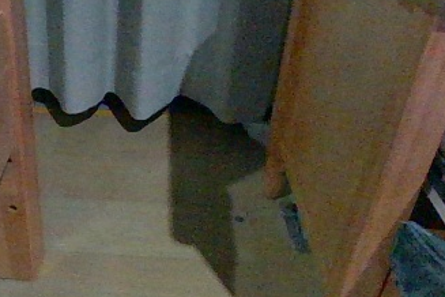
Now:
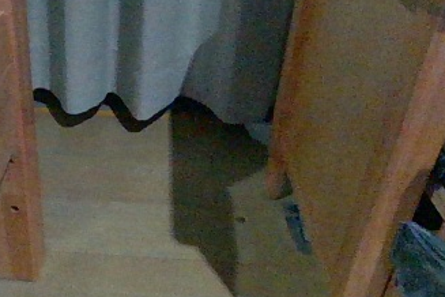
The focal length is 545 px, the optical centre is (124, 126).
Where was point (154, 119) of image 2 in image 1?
[153, 118]
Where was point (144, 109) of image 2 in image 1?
[143, 109]
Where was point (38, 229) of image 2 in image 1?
[37, 229]
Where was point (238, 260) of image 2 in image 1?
[237, 260]
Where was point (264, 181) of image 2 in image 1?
[263, 181]
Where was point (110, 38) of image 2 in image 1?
[109, 38]
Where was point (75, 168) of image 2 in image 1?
[74, 168]
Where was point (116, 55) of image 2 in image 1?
[114, 55]
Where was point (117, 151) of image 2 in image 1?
[116, 151]
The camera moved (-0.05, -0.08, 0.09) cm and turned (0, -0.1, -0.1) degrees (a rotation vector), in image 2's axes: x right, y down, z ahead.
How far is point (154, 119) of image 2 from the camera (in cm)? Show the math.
Match in image 1: (153, 118)
Lens distortion: small
With the camera's turn undone = (153, 118) rotated by (0, 0.1, 0.1) degrees = (154, 118)
Disparity in y = 118 - 119 = -1 px, too small to triangulate
Depth: about 111.7 cm
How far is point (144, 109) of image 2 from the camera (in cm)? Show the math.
Match in image 1: (143, 109)
Lens distortion: small
With the camera's turn undone = (143, 109) rotated by (0, 0.1, 0.1) degrees = (144, 109)
Disparity in x = 144 - 144 = 0 px, too small to triangulate
Depth: about 102.7 cm
